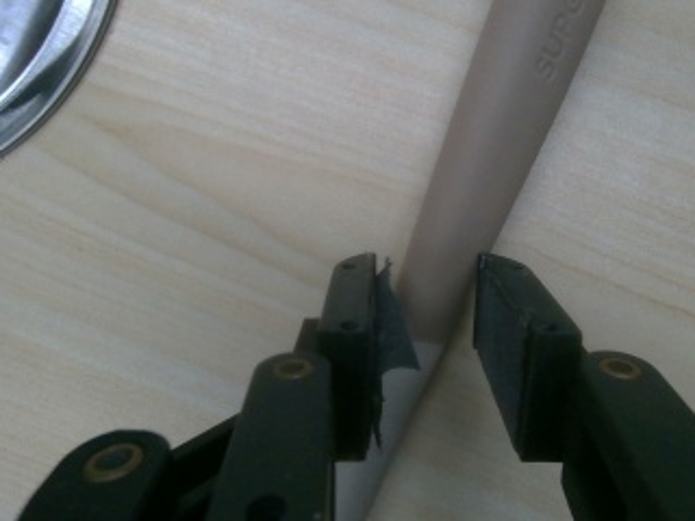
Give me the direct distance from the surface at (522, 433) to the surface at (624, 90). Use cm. Approximately 9.0 cm.
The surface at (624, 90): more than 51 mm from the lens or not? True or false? True.
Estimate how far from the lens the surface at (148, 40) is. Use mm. Approximately 128 mm.
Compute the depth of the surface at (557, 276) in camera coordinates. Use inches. Approximately 4.6 in.
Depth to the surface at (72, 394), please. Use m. Approximately 0.139 m.
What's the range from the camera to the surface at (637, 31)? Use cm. Approximately 11.0 cm.
